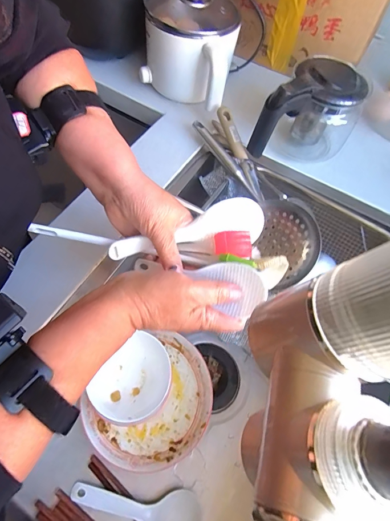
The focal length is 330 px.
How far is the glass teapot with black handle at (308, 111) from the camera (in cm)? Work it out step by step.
Endpoints: (332, 58), (290, 159)
Actual size ≈ 17.5 cm
Apparent size = √((332 − 290)² + (159 − 58)²) = 109 px
Distance = focal length × actual size ÷ apparent size = 330 × 17.5 ÷ 109 = 53.0 cm
